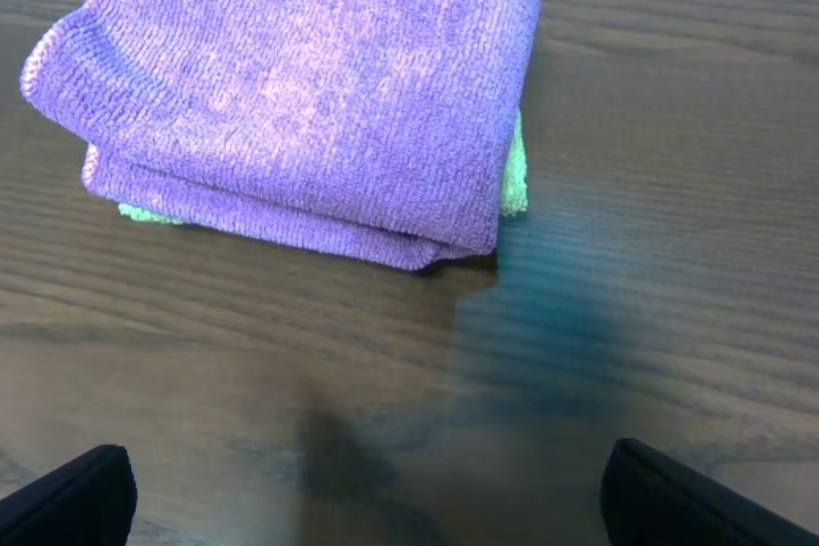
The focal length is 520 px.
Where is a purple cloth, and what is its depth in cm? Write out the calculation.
Location: (296, 124)
Edges: (76, 134), (511, 134)
Apparent size = 511 - 76 = 435 px
Physical size: about 13.5 cm
Depth = focal length * physical size / apparent size = 520 * 13.5 / 435 = 16.1 cm
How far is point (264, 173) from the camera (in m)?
0.154
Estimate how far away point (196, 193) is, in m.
0.170
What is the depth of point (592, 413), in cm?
17.3
